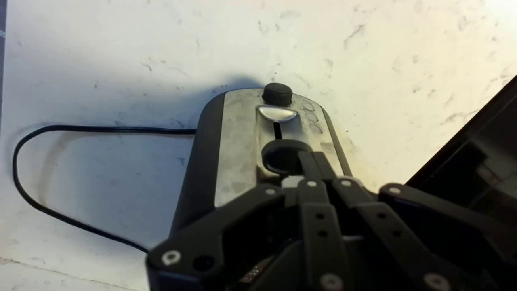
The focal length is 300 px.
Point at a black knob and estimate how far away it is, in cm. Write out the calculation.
Location: (277, 96)
Opposite edges: (263, 91), (291, 97)
Span in pixels = sqrt((291 - 263)**2 + (97 - 91)**2) = 29 px
Real span ~ 2.6 cm
Distance = focal length * real span / span in pixels = 300 * 2.6 / 29 = 26.9 cm
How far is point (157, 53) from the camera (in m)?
0.30
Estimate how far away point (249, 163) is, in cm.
19.9
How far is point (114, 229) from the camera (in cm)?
43.7
